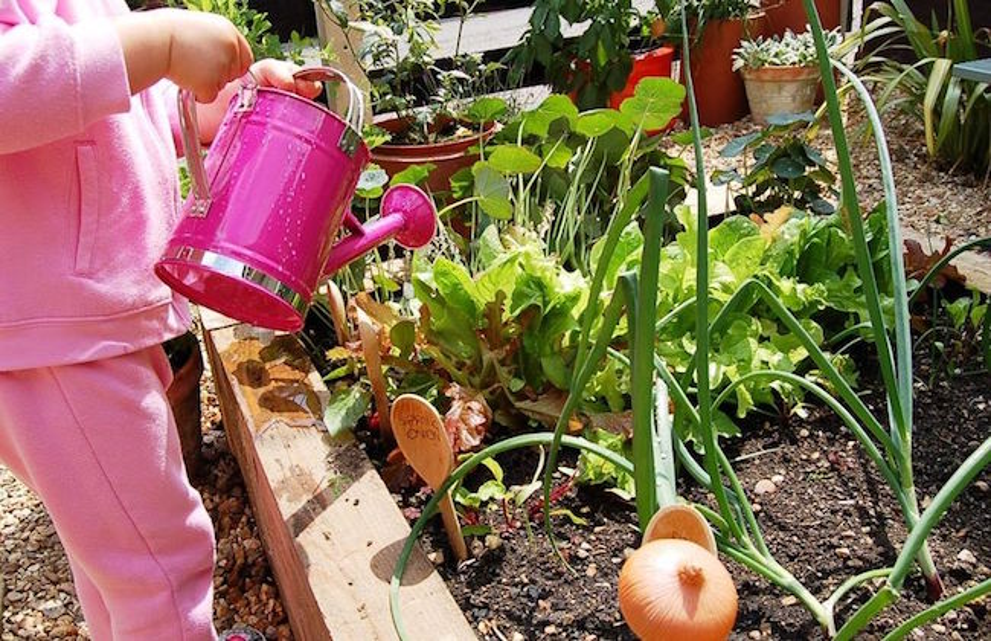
How far should the jaws open to grab the watering can rose nozzle?
a. 0.03 meters
b. 0.04 meters
c. 0.05 meters
d. 0.02 meters
c.
From end to end, how long is the white plant pot @ (x=779, y=90)?
a. 0.22 meters
b. 0.15 meters
b.
What's the length of the vector from the red plastic pot @ (x=647, y=70) to the pink watering can @ (x=278, y=205)?
a. 2.00 meters
b. 1.09 meters
a.
For my depth test, please say which of the watering can rose nozzle and the red plastic pot @ (x=647, y=70) is the farther object.
a. the red plastic pot
b. the watering can rose nozzle
a.
